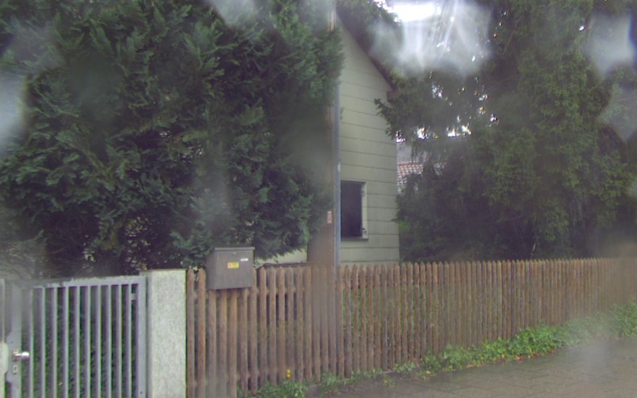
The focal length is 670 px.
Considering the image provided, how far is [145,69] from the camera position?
4.66m

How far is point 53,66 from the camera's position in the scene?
4.52 m

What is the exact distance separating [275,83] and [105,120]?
1.37 m

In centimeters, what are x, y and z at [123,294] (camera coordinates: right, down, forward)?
(-137, 65, 464)

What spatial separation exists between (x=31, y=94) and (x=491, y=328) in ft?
17.6

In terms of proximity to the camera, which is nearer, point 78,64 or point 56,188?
point 78,64

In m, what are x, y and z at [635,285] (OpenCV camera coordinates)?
(4.69, 1.24, 9.90)

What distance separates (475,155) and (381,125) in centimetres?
344

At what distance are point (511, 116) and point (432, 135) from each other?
1.66m

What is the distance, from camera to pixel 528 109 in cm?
1020

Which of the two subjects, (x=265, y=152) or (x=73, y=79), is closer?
(x=73, y=79)

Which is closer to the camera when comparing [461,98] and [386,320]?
[386,320]

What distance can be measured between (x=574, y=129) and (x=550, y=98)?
699 millimetres

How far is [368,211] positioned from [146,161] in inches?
352

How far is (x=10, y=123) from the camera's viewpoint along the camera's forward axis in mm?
4671

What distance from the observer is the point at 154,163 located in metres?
5.05

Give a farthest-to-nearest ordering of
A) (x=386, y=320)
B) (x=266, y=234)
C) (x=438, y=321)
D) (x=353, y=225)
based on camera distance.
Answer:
1. (x=353, y=225)
2. (x=386, y=320)
3. (x=438, y=321)
4. (x=266, y=234)

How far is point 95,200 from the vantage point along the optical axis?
190 inches

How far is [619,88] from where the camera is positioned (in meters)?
11.9

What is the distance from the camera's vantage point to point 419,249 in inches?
622

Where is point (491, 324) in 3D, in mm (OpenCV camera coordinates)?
(2106, 1468, 8088)

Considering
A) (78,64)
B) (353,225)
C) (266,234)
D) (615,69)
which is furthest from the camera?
(353,225)

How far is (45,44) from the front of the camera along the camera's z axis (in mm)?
4463
